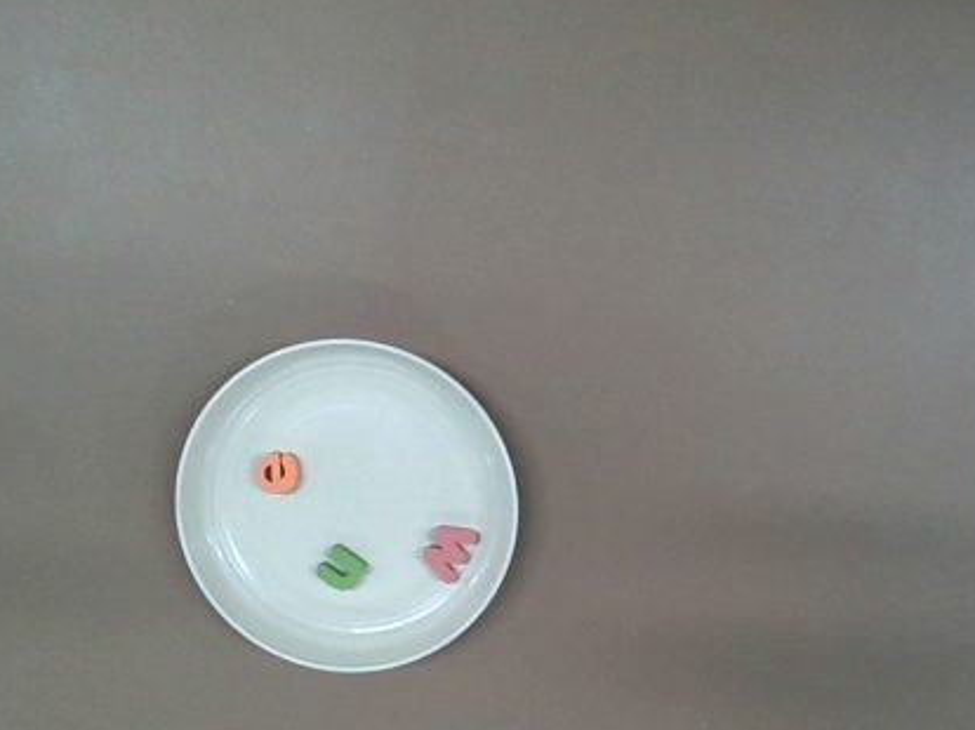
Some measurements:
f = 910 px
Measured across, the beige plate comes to 200mm.
